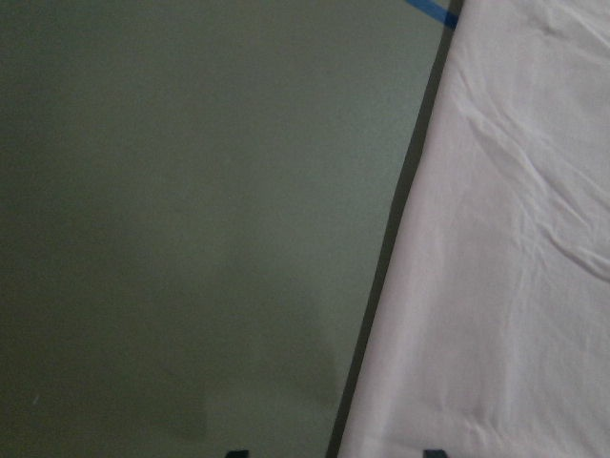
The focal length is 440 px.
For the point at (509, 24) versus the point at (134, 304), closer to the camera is the point at (134, 304).
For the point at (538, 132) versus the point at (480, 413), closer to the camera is the point at (480, 413).
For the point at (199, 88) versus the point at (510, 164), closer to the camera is the point at (199, 88).
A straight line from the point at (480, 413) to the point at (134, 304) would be 16.5 centimetres long.
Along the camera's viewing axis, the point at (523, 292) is 23.0 centimetres out.
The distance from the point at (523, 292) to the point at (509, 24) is 15.8 centimetres.
